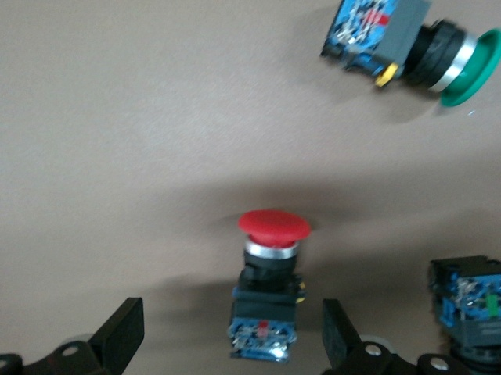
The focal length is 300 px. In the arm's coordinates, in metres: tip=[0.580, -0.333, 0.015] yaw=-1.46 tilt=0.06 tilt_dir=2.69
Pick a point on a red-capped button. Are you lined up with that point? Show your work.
Red-capped button: pixel (270, 273)
Spot straight below the gripper: (233, 305)
Gap right in the picture ≈ 0.020 m
Gap up in the picture ≈ 0.019 m
Picture right, in the arm's axes = (cos(yaw), sin(yaw)) = (cos(-1.46), sin(-1.46)) = (0.111, -0.994)
Picture up, in the arm's axes = (-sin(yaw), cos(yaw)) = (0.994, 0.111)
Move = gap right × picture right + gap up × picture up = 0.020 × (0.111, -0.994) + 0.019 × (0.994, 0.111) = (0.021, -0.018) m
Target = tip + move = (0.580, -0.333) + (0.021, -0.018) = (0.601, -0.351) m
Length of the move = √(0.021² + (-0.018)²) = 0.028 m
Lined up (within 0.02 m)? 0.028 ≥ 0.02, so no
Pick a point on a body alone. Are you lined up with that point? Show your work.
Body alone: pixel (470, 300)
Spot straight below the gripper: (233, 305)
Gap right in the picture ≈ 0.124 m
Gap up in the picture ≈ 0.003 m
Picture right, in the arm's axes = (cos(yaw), sin(yaw)) = (cos(-1.46), sin(-1.46)) = (0.111, -0.994)
Picture up, in the arm's axes = (-sin(yaw), cos(yaw)) = (0.994, 0.111)
Move = gap right × picture right + gap up × picture up = 0.124 × (0.111, -0.994) + 0.003 × (0.994, 0.111) = (0.017, -0.123) m
Target = tip + move = (0.580, -0.333) + (0.017, -0.123) = (0.597, -0.456) m
Length of the move = √(0.017² + (-0.123)²) = 0.124 m
Lined up (within 0.02 m)? 0.124 ≥ 0.02, so no
